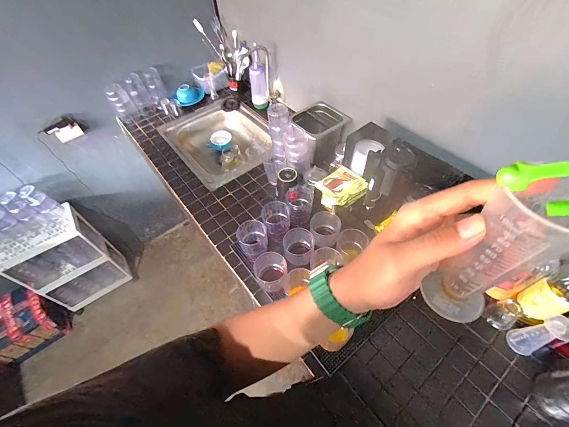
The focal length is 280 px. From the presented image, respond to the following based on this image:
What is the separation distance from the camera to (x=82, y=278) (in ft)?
5.204

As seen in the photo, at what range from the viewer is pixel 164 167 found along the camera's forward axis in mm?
1107

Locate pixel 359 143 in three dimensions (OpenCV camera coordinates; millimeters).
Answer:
(218, -204, 800)

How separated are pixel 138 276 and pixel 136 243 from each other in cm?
23.7

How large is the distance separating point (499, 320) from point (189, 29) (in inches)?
67.25

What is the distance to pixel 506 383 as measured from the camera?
23.34 inches

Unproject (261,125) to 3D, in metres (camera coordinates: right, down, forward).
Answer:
(-0.112, -0.438, 1.372)

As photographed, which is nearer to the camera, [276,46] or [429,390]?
[429,390]

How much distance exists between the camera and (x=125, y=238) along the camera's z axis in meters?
1.840

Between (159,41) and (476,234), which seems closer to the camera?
(476,234)

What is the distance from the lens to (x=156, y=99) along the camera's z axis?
53.12 inches

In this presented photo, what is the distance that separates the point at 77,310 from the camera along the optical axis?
5.479 ft

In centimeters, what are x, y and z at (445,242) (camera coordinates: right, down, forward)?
(10.5, 1.9, 17.9)

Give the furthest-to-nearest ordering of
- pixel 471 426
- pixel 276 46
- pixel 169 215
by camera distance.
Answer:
pixel 169 215, pixel 276 46, pixel 471 426

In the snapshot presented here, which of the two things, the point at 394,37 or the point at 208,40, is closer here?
the point at 394,37

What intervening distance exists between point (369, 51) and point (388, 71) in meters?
0.100

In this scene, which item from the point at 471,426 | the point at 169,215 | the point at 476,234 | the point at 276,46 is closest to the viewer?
the point at 476,234

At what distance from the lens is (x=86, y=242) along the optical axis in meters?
1.459

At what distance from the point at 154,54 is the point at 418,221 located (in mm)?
1602

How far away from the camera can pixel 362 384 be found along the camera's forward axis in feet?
1.993

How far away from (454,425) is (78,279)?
1.833 m

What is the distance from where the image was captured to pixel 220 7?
1.301m

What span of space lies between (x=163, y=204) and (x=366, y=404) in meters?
1.775
